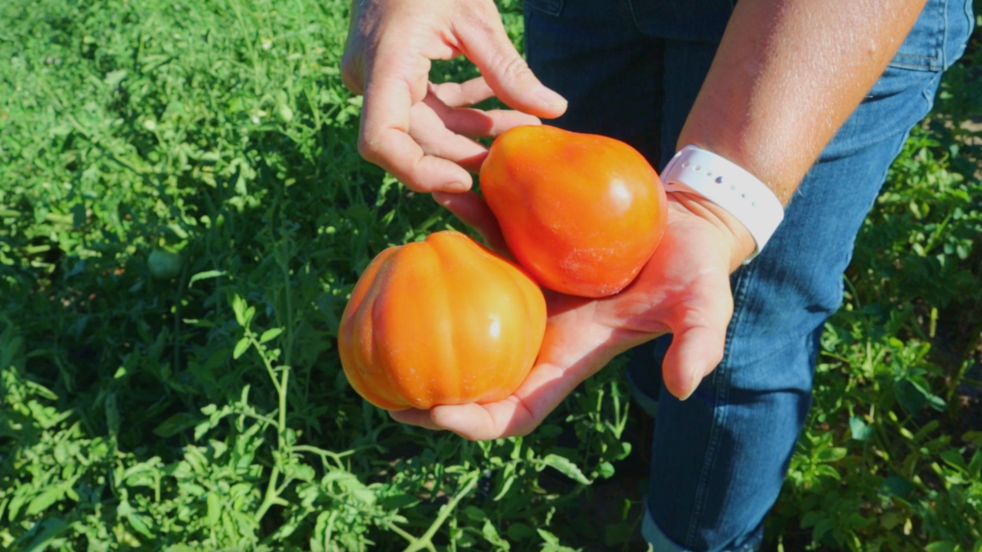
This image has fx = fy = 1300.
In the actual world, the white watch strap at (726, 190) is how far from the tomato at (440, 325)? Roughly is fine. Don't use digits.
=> Fourteen centimetres
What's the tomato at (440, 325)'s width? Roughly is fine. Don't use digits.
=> Nine centimetres
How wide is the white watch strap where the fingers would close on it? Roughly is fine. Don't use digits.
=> Two centimetres
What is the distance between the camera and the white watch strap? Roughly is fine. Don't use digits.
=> Fifty-eight centimetres
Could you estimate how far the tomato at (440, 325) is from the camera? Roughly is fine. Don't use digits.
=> Fifty-six centimetres
